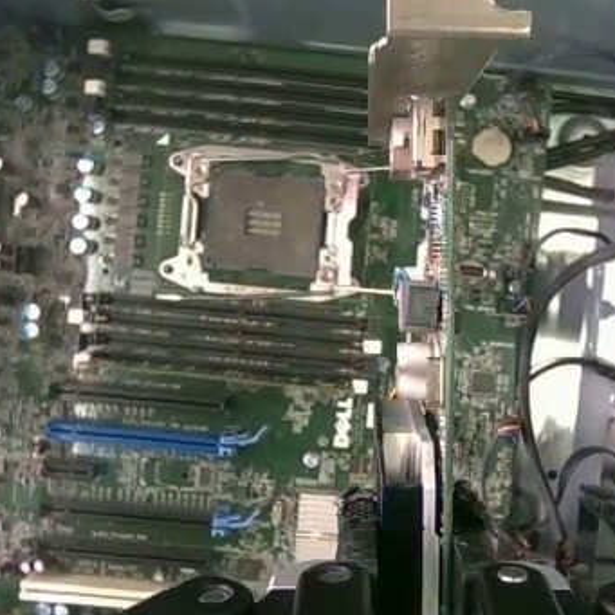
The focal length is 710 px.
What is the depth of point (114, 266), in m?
0.366
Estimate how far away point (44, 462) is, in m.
0.363
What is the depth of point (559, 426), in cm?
39.1
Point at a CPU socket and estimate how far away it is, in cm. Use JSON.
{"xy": [264, 222], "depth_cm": 36.7}
